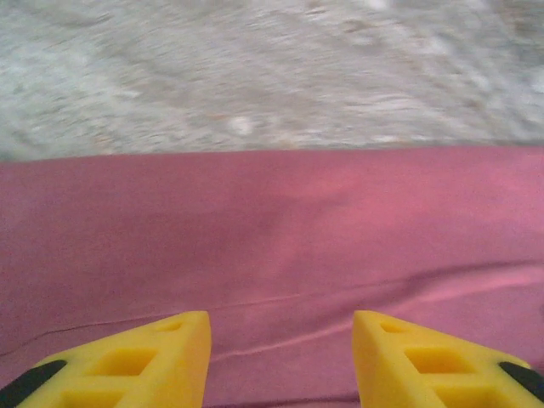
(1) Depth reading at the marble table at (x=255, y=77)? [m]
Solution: 0.171 meters.
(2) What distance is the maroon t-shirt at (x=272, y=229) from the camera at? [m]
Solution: 0.163 meters.
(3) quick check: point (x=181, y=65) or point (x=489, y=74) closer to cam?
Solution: Point (x=181, y=65).
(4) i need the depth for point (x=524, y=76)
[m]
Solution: 0.223 meters.
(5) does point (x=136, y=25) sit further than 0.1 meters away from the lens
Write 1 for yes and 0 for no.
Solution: 1
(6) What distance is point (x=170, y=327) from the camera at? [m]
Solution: 0.080 meters.
